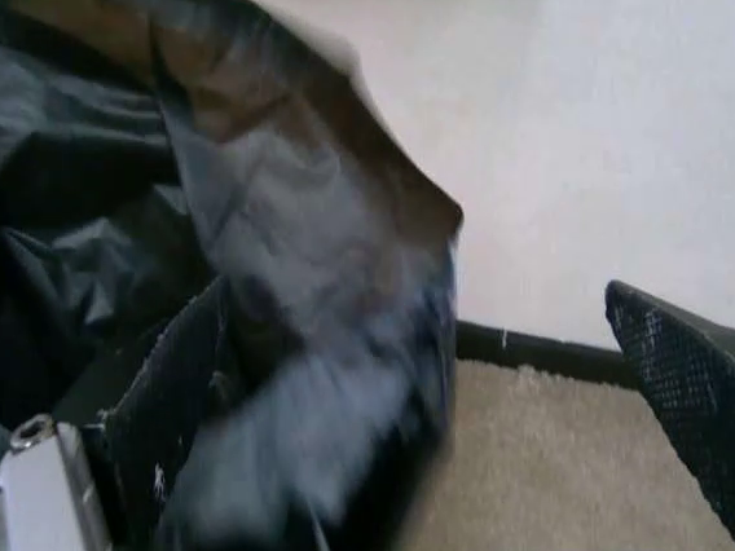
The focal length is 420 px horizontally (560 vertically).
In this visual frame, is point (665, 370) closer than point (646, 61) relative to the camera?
Yes

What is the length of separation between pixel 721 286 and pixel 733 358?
1.512 ft

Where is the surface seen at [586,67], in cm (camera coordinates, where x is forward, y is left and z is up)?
(32.0, -16.9, 12.0)

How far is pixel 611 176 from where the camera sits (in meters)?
0.372

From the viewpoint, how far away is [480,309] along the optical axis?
512mm

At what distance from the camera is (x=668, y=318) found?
0.094 meters

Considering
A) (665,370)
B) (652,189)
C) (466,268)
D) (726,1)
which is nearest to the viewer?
(665,370)

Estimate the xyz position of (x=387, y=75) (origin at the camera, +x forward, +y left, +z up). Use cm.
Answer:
(35.1, -1.6, 12.6)

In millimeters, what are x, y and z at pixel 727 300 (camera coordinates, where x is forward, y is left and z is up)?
(440, -384, -20)

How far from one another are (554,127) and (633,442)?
0.365 m

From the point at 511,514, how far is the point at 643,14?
15.76 inches

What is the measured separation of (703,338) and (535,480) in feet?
1.574

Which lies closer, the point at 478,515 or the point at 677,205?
the point at 677,205

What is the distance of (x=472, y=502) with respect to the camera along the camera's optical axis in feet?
1.608

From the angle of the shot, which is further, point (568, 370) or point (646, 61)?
point (568, 370)

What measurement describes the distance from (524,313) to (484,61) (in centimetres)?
25.4

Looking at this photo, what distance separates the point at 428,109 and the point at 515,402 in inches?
13.21

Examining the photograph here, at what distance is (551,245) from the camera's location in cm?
43.1

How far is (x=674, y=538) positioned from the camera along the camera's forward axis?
19.04 inches

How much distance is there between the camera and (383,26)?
12.90 inches

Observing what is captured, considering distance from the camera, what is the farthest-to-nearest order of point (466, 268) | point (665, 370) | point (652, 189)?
1. point (466, 268)
2. point (652, 189)
3. point (665, 370)

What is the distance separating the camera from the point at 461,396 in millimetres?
554

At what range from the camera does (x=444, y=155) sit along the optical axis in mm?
387
